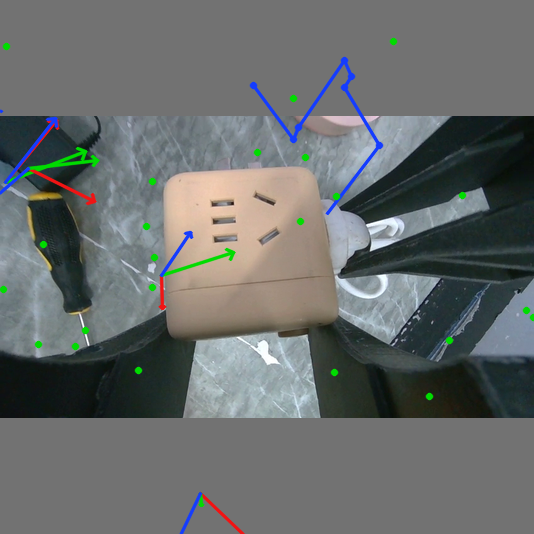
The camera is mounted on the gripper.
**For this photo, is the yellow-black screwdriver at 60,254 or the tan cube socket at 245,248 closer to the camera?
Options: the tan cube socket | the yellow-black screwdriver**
the tan cube socket

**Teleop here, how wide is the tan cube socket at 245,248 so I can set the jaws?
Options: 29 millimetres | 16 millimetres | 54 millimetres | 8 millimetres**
54 millimetres

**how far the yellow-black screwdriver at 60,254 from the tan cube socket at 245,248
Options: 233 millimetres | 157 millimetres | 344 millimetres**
157 millimetres

